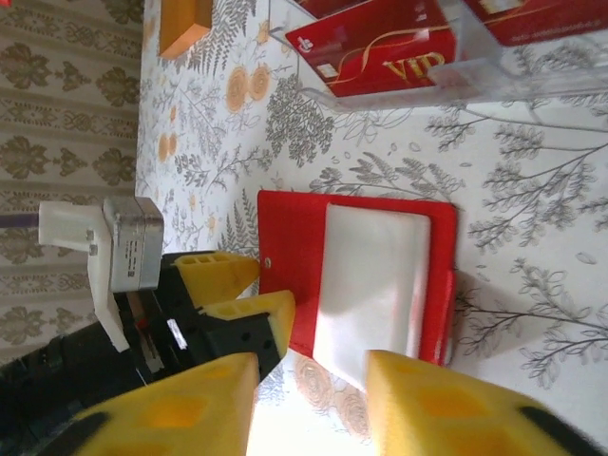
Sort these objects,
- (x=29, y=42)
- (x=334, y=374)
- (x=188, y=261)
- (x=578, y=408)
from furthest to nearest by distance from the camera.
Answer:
(x=29, y=42) > (x=188, y=261) > (x=334, y=374) > (x=578, y=408)

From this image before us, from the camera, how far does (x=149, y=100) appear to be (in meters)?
0.557

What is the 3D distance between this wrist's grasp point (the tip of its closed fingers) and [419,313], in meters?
0.095

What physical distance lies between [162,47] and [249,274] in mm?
333

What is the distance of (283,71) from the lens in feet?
0.902

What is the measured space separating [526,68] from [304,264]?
0.527 ft

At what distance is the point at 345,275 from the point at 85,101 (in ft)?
2.058

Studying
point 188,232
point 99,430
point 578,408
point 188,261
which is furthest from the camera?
point 188,232

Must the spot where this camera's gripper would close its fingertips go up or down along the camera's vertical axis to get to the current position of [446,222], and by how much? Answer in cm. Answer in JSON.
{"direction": "up", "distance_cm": 3.8}

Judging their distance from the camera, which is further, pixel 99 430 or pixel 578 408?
pixel 578 408

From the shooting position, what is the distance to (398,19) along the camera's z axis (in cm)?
14.0

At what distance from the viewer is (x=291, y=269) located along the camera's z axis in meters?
0.259

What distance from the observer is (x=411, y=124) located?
0.604ft

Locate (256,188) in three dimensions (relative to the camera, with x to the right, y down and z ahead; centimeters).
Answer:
(-4.2, -3.2, 30.5)

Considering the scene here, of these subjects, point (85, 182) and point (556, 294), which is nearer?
point (556, 294)

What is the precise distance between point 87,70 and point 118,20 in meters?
0.105

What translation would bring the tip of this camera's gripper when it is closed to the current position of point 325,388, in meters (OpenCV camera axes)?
(0.011, 0.067, 0.142)

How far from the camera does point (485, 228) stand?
155mm

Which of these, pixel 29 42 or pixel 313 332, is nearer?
pixel 313 332

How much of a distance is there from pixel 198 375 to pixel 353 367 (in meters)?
0.143

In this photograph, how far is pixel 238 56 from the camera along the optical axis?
0.331m

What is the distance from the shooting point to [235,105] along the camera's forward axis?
1.100ft

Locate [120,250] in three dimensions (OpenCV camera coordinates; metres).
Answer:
(-0.090, 0.011, 0.178)

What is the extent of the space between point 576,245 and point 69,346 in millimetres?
248

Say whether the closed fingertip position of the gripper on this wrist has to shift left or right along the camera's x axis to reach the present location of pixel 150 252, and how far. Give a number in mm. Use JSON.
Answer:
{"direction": "left", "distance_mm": 81}

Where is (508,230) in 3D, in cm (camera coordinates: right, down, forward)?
(8.1, 0.1, 14.7)

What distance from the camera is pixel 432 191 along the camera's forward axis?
175 millimetres
